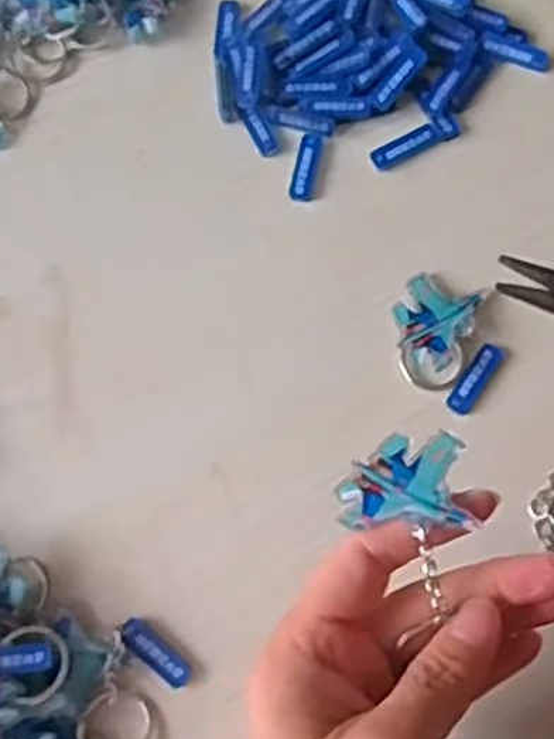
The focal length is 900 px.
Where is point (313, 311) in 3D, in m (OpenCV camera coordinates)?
(0.015, -0.023, 0.354)

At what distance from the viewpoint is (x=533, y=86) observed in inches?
14.56

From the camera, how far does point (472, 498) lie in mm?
256

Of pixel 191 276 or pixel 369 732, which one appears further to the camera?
pixel 191 276

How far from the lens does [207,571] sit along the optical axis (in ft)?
1.08

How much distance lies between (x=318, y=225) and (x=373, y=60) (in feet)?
0.24

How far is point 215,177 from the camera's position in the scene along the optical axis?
1.238 ft

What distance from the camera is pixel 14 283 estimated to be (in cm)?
38.0

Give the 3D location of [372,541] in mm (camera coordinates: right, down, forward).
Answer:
(27, 49, 257)

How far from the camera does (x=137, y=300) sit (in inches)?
14.47

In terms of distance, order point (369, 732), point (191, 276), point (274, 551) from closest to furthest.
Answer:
point (369, 732), point (274, 551), point (191, 276)

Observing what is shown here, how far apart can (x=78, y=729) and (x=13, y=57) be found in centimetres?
27.3

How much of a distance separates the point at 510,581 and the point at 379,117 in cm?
20.7

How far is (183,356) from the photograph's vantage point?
356mm

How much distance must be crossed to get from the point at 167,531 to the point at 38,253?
12.8 centimetres

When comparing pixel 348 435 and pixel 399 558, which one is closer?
pixel 399 558

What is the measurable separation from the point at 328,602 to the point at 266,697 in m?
0.03

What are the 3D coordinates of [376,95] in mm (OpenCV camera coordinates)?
(42, -113, 373)

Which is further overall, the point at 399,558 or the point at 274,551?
the point at 274,551

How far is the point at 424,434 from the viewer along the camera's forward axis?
33.3cm

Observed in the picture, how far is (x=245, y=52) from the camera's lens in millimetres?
387

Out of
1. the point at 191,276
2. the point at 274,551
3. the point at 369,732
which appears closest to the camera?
the point at 369,732

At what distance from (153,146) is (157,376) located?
100 mm
